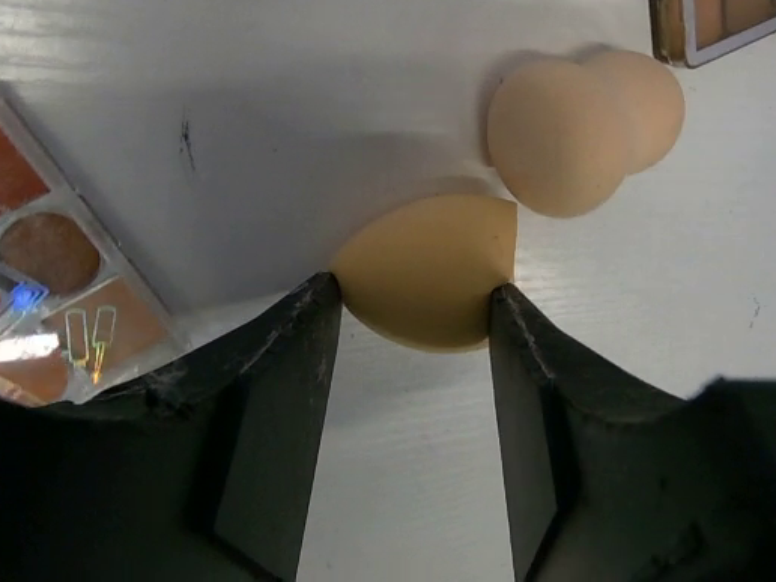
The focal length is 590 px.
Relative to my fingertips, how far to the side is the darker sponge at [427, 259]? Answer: Right by 0.4 centimetres.
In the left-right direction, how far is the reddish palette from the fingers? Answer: Left by 7.8 centimetres.
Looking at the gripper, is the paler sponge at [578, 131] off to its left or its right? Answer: Right.
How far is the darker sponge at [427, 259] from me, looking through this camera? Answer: 14.2 centimetres.
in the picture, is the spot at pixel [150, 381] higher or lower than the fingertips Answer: Lower.
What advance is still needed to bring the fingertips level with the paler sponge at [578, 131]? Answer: 2.1 centimetres.
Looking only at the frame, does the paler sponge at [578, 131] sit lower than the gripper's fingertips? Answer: No.
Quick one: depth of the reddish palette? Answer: 12.1 centimetres.
